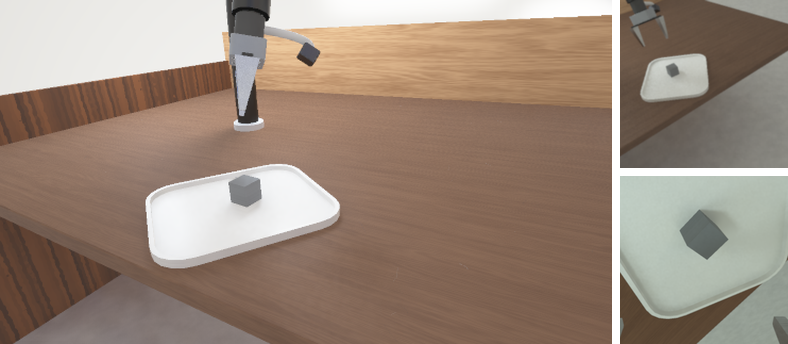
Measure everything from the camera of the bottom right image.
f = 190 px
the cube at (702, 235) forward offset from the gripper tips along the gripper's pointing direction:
4.2 in
